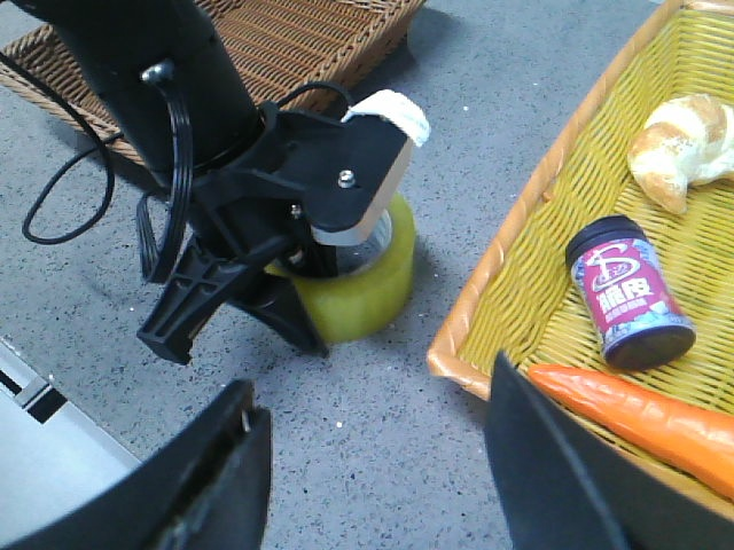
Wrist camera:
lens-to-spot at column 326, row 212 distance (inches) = 8.7
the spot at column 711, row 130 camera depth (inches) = 14.9
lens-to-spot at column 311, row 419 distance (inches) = 12.7
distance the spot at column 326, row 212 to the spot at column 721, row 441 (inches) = 8.4
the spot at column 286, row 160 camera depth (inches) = 9.5
